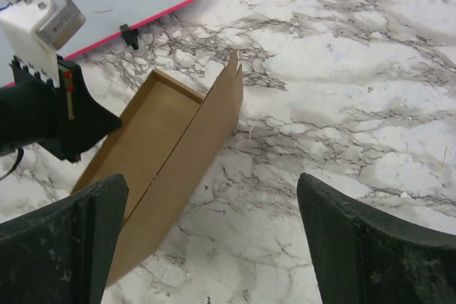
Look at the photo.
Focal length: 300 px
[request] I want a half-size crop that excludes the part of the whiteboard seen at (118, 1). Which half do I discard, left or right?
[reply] left
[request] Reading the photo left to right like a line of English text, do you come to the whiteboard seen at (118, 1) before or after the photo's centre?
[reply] before
